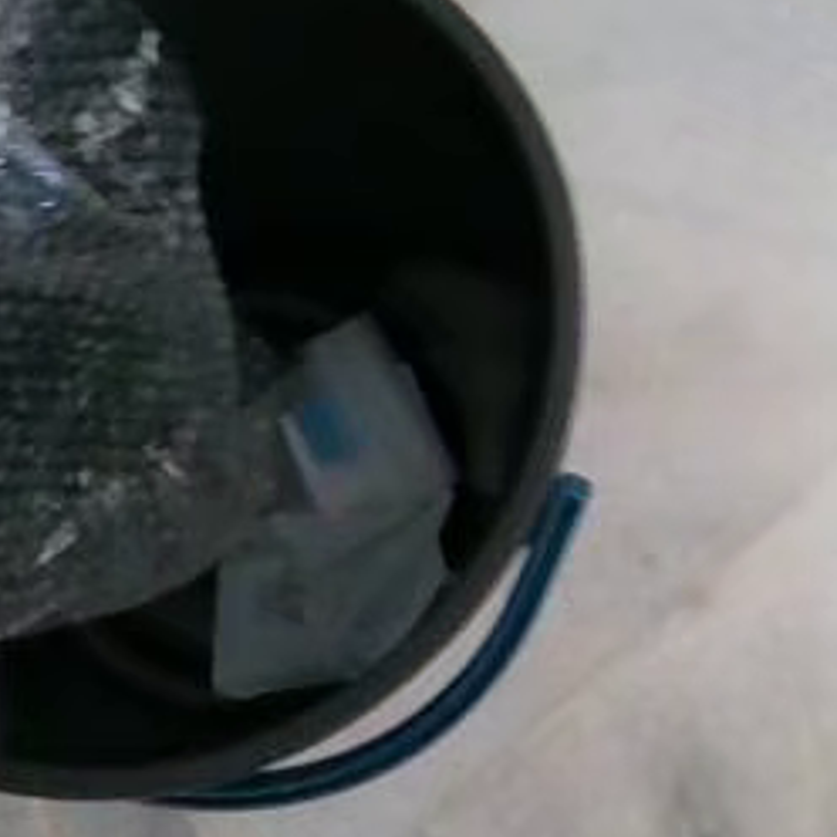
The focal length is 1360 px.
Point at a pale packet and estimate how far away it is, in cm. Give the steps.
Pixel: (318, 518)
Opposite edges: (290, 688), (405, 367)
Apparent size = sqrt((405 - 290)^2 + (688 - 367)^2) = 341 px
Actual size: about 15.9 cm
Depth = focal length * actual size / apparent size = 1360 * 15.9 / 341 = 63.4 cm
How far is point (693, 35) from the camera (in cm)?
68.3
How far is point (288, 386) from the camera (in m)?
0.648
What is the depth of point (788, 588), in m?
0.628
